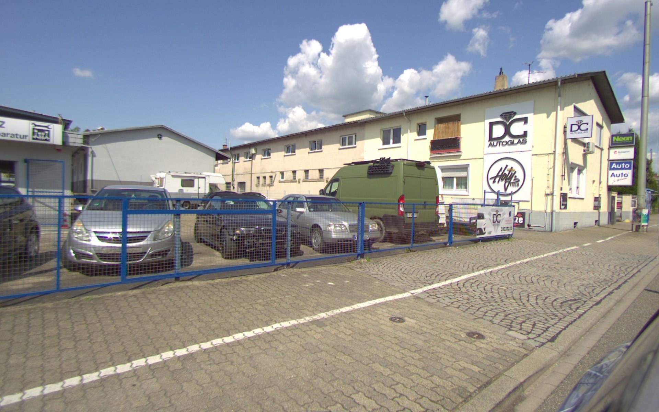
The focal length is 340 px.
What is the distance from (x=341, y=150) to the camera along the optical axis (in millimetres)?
28728

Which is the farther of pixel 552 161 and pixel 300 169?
pixel 300 169

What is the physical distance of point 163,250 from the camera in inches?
219

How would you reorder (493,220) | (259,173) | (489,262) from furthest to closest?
(259,173), (493,220), (489,262)

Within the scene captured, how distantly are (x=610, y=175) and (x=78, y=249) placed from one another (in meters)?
29.4

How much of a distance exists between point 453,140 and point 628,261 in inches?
506

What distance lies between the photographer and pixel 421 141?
74.5 ft

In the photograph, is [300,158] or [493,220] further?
[300,158]

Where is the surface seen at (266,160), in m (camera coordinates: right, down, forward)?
(-6.59, -4.46, 38.01)

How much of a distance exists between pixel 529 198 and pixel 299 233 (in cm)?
1496

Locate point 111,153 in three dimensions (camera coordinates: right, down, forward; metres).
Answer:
(-18.28, -3.99, 29.07)

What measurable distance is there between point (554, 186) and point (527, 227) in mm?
2328

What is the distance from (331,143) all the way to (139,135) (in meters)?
17.1

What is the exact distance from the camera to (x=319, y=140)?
34.6 meters

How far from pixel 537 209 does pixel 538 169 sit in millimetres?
1937

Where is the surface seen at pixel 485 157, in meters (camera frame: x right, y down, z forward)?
(9.17, -2.45, 19.51)

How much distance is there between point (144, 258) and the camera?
5468 mm

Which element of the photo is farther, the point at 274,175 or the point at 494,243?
the point at 274,175

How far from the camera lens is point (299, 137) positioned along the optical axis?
3335 cm

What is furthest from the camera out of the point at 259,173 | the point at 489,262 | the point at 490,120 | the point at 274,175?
the point at 259,173

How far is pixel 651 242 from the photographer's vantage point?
13.8m

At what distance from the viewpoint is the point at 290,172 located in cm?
3435

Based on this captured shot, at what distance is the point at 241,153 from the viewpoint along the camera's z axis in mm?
42603
